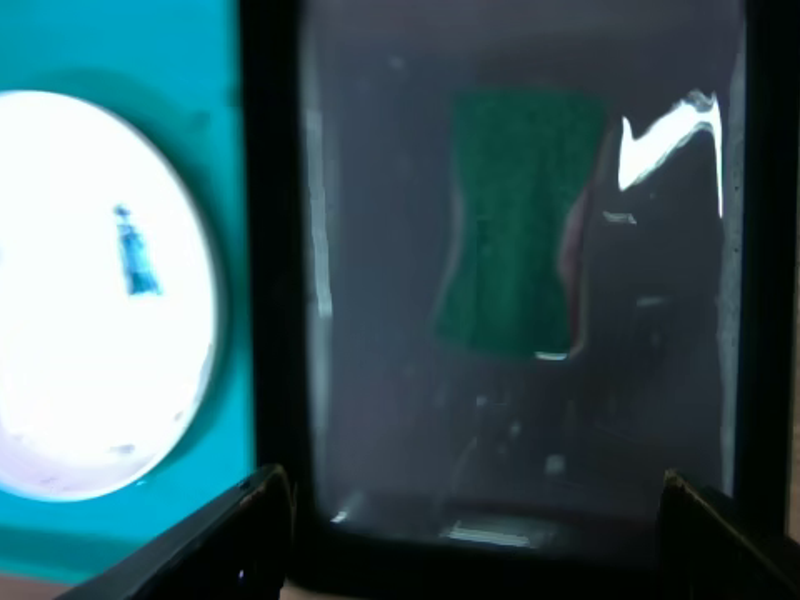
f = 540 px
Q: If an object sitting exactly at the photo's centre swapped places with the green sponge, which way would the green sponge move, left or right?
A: left
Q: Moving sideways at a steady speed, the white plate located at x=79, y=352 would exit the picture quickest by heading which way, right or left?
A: left
